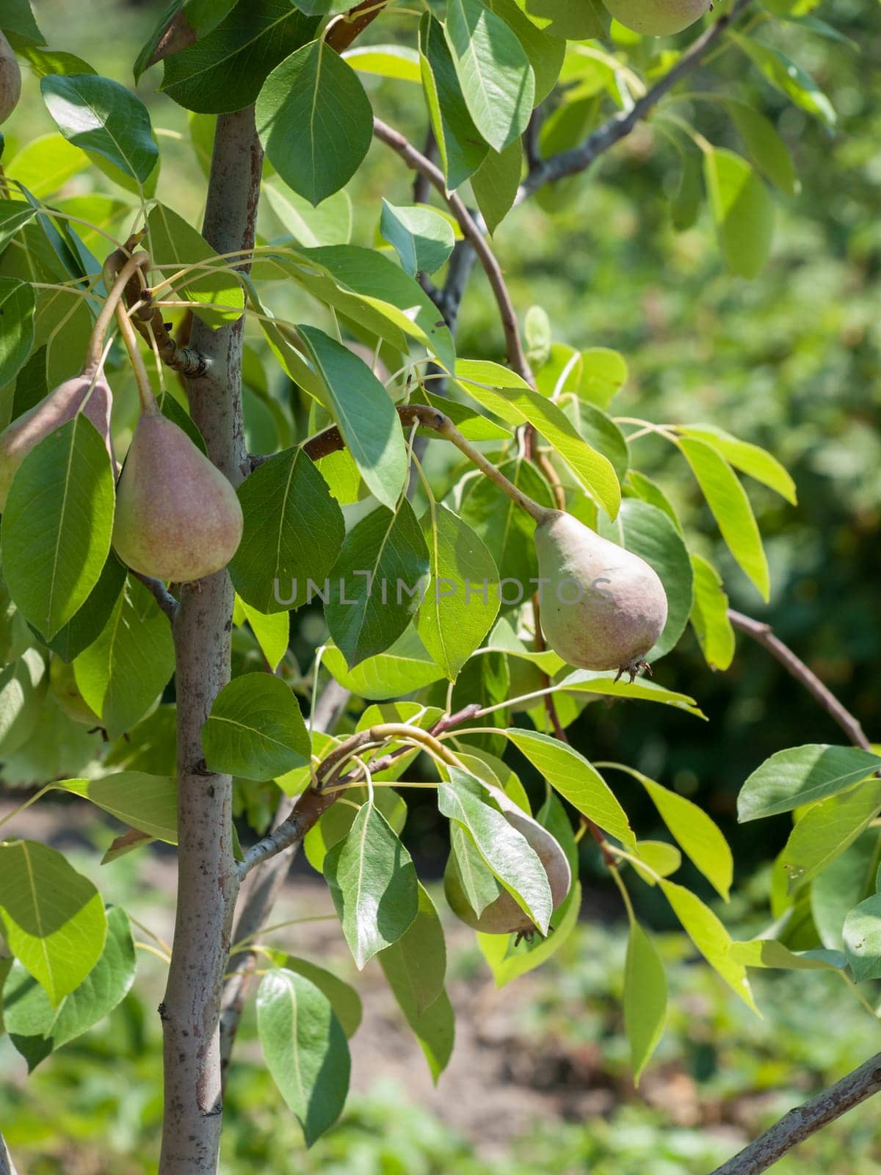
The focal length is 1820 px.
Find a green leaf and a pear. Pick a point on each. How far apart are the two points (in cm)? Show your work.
Green leaf: at (370, 297), depth ~ 72.3 cm
Pear: at (173, 507), depth ~ 73.0 cm
Difference across the image ~ 11.5 cm
Depth difference = 73.0 - 72.3 = 0.7 cm
Straight-line distance = sqrt(difference across the image**2 + depth difference**2) = sqrt(11.5**2 + 0.7**2) = 11.5 cm
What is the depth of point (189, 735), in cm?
89.2
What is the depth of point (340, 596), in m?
0.862
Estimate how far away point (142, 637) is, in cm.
96.0
